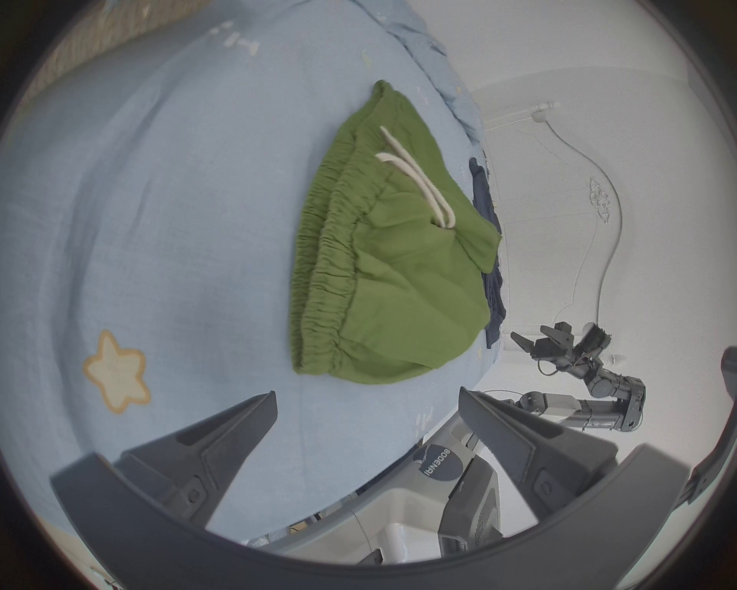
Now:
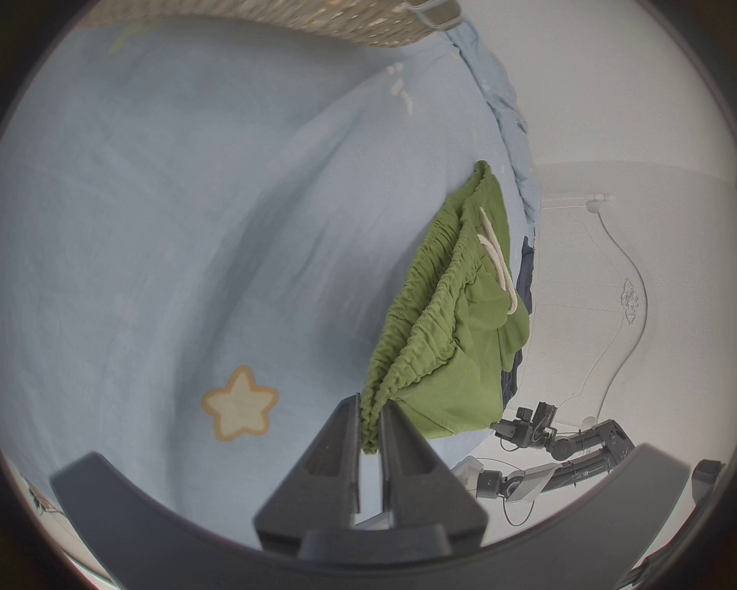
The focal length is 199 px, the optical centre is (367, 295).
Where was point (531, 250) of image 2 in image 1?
[481, 169]
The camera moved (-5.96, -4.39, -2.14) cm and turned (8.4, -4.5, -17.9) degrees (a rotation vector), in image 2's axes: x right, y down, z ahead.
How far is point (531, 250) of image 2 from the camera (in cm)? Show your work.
In image 1: (481, 169)
Lens distortion: too large to triangulate
Estimated depth ≈ 58.7 cm
